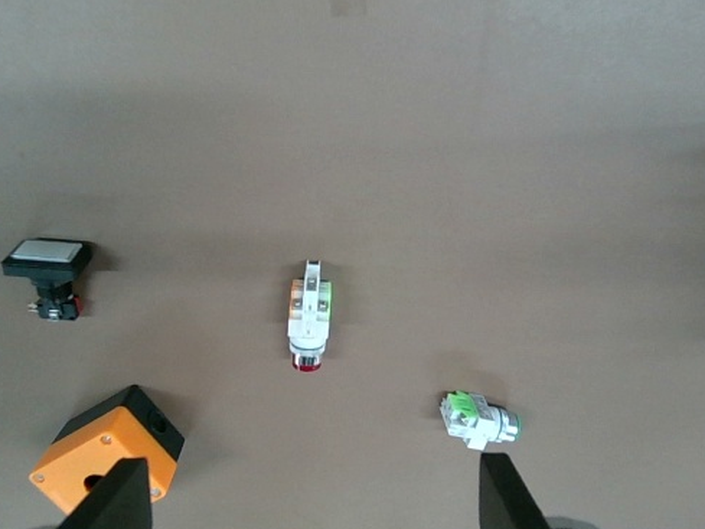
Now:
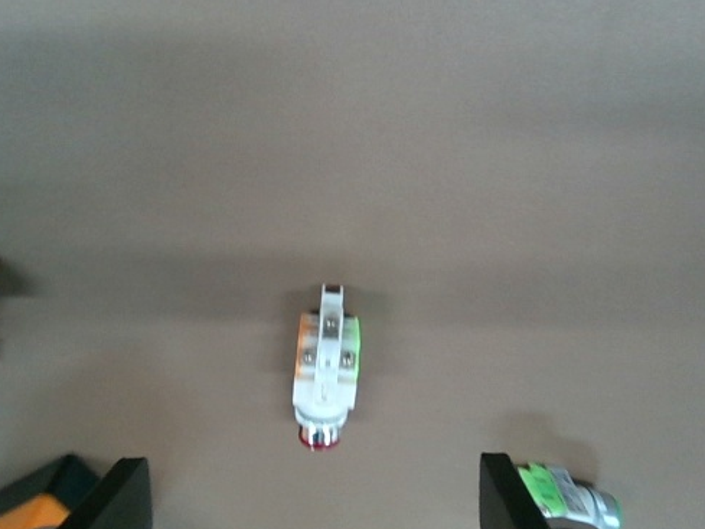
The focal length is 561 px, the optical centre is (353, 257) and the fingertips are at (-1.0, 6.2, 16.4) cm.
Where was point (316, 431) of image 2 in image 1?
[304, 357]
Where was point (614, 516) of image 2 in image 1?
[515, 426]
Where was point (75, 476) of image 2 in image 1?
[138, 399]
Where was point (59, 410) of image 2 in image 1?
[130, 351]
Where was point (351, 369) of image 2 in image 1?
[325, 311]
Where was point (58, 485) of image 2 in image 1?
[128, 402]
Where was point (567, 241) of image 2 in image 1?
[467, 229]
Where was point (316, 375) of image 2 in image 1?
[302, 316]
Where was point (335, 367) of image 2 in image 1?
[315, 310]
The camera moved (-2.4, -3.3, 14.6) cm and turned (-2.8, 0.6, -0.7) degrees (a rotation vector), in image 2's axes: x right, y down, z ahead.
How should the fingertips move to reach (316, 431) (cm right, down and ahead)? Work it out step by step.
Match in image 1: (304, 357)
Lens distortion: small
With the camera's turn undone = (304, 357) rotated by (2.8, -0.6, 0.7) degrees = (297, 328)
Parallax in y = 328 - 431 = -103 px
Pixels from centre = 328 - 257 = 71 px
Depth = (focal length · move down - pixels from centre · move ahead) / parallax = (561 · (-3.3) - 71 · 14.6) / (-103) = (-1851.3 - 1036.6) / (-103) = -2887.9 / (-103) = 28.0 cm
Right of the camera = (x - centre x) · depth / focal length = (316 - 353) · 28.0 / 561 = -1.8 cm
Down from the camera = (y - centre y) · depth / focal length = (431 - 257) · 28.0 / 561 = 8.7 cm
Offset = (right, down, depth) - fingertips = (-1.8, 8.7, 28.0) - (-1.0, 6.2, 16.4) = (-0.8, 2.5, 11.6) cm
Between the fingers? no
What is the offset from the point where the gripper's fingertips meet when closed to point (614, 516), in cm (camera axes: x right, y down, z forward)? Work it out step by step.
Match in image 1: (515, 426)
Lens distortion: small
With the camera's turn undone = (515, 426) rotated by (2.8, -0.6, 0.7) degrees = (505, 398)
Parallax in y = 398 - 516 = -118 px
Pixels from centre = 398 - 257 = 141 px
Depth = (focal length · move down - pixels from centre · move ahead) / parallax = (561 · (-3.3) - 141 · 14.6) / (-118) = (-1851.3 - 2058.6) / (-118) = -3909.9 / (-118) = 33.1 cm
Right of the camera ≈ 15.6 cm
Down from the camera ≈ 15.5 cm
Offset = (right, down, depth) - fingertips = (15.6, 15.5, 33.1) - (-1.0, 6.2, 16.4) = (16.6, 9.3, 16.7) cm
Between the fingers? no
